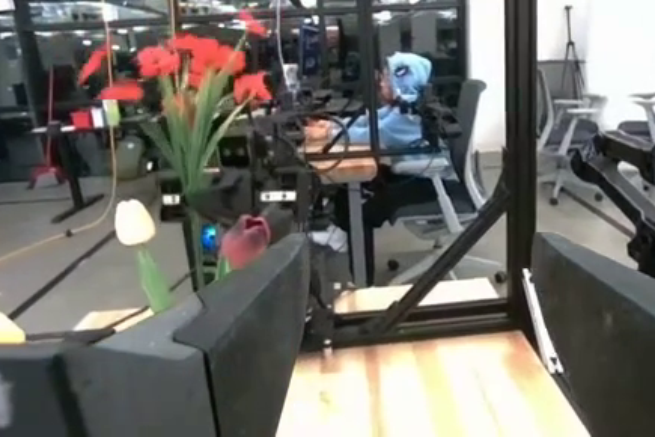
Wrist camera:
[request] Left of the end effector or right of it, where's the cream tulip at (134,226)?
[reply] Left.
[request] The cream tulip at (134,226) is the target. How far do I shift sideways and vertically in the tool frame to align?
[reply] Left by 25.0 cm; down by 15.6 cm.
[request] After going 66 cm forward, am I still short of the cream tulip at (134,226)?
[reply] No.
